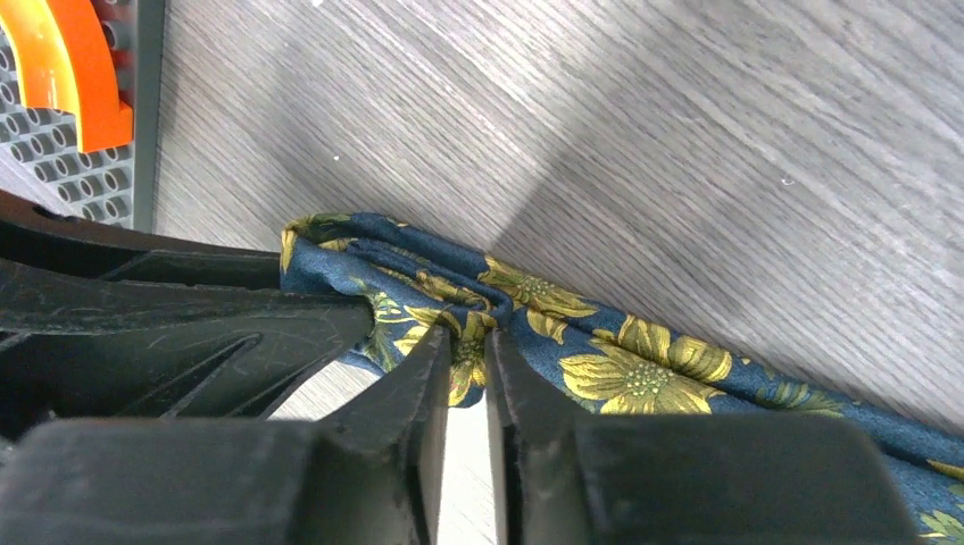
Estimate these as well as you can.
Relative to the camera, the orange arch near [51, 27] sits at a depth of 16 cm.
To reach the orange arch near [51, 27], the hand has to go left.
